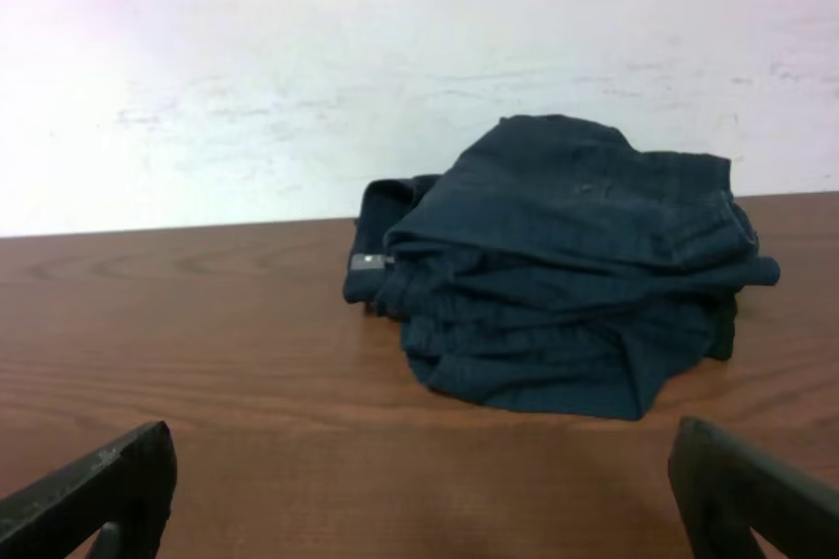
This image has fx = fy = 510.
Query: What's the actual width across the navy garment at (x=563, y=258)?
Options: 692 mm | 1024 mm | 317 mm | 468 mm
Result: 317 mm
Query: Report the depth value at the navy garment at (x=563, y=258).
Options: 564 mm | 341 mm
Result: 341 mm
